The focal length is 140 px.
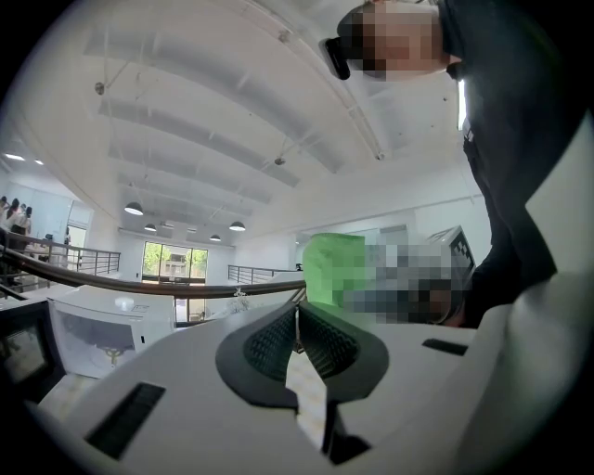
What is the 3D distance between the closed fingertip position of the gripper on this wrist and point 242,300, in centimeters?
43.1

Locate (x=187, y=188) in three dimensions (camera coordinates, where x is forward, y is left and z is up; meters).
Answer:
(3.693, 3.420, 1.488)

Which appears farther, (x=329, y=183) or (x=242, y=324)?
(x=329, y=183)

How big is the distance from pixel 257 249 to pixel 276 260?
3.378ft

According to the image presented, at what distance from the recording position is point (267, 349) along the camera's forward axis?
0.066 m

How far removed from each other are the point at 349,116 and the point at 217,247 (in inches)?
263.71

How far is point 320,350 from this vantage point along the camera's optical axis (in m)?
0.075

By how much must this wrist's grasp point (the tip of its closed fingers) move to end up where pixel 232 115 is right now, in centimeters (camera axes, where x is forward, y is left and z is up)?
(189.2, 118.5, 228.9)

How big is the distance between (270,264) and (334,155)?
4.118m

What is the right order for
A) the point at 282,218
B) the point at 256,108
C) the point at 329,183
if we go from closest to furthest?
the point at 256,108 < the point at 329,183 < the point at 282,218

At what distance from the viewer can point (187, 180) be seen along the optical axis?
11.050 ft

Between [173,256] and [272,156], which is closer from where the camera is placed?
[272,156]

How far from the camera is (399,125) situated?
5.769 ft

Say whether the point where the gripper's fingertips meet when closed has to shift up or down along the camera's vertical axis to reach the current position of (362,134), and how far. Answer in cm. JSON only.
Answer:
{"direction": "up", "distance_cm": 188.1}

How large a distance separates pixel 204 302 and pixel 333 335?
622.9cm

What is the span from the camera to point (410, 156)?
2228 mm

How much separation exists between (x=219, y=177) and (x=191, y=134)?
61.06 inches

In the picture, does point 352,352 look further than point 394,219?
No

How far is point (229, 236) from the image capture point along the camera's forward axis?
644.0 cm

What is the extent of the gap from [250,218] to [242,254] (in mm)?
1691

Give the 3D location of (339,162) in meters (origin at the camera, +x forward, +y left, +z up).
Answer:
(3.213, -1.085, 1.831)

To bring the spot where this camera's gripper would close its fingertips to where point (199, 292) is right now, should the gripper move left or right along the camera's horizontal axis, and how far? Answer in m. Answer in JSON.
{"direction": "left", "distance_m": 0.578}

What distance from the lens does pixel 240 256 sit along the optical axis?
6.183 metres

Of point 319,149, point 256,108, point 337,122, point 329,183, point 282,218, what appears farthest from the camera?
point 282,218

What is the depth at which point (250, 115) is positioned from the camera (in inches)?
77.41

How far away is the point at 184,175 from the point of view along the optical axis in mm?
3141

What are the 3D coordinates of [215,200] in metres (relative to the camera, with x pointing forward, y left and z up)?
(4.526, 2.844, 1.237)
